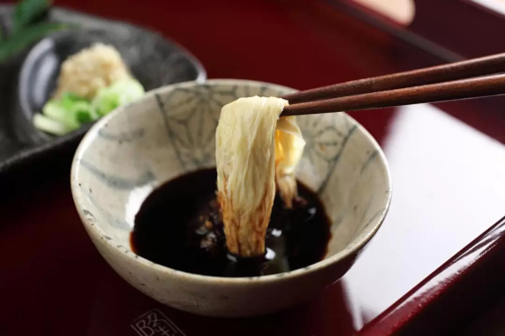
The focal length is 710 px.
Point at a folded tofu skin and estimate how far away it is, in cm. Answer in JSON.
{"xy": [255, 168], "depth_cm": 24.5}
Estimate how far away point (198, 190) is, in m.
0.285
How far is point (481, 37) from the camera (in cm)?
35.8
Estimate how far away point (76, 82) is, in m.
0.363
